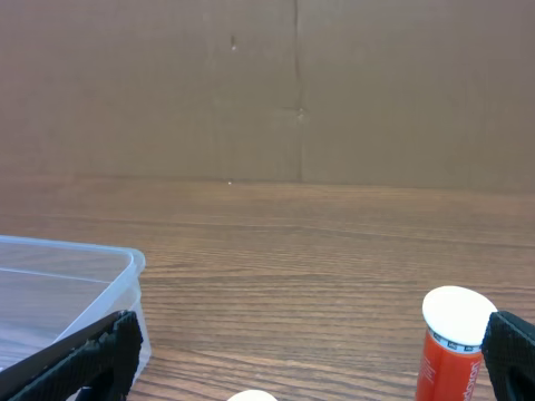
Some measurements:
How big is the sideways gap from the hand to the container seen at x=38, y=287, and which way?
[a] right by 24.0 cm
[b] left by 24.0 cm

[b]

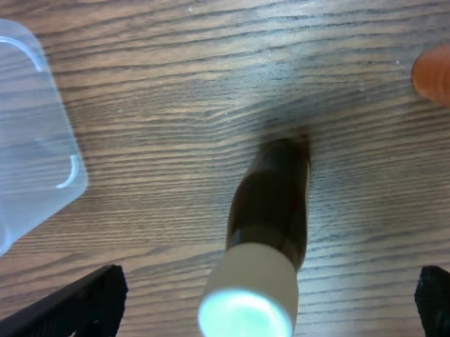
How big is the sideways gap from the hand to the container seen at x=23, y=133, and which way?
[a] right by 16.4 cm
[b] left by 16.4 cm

[b]

